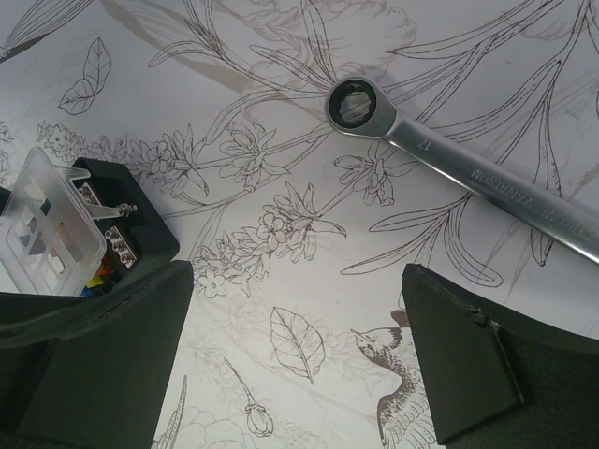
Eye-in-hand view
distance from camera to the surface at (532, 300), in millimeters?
175 mm
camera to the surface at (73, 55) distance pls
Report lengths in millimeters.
287 mm
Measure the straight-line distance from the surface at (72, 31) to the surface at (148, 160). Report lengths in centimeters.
13 cm
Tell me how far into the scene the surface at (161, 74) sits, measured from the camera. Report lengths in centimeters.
25 cm
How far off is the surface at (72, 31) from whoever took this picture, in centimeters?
29 cm
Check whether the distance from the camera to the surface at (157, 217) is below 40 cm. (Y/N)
Y
